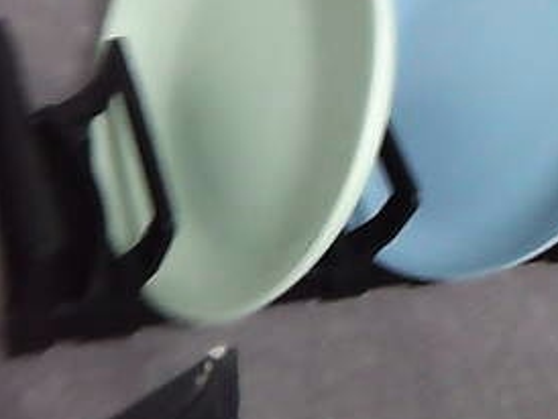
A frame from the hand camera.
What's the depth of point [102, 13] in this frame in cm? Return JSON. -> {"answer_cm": 55.6}
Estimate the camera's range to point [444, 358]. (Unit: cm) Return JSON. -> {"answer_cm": 47.9}
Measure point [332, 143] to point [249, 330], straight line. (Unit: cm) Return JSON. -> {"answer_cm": 14.2}
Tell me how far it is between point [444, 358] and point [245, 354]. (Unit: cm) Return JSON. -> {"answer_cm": 10.6}
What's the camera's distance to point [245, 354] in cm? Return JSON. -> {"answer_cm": 45.1}
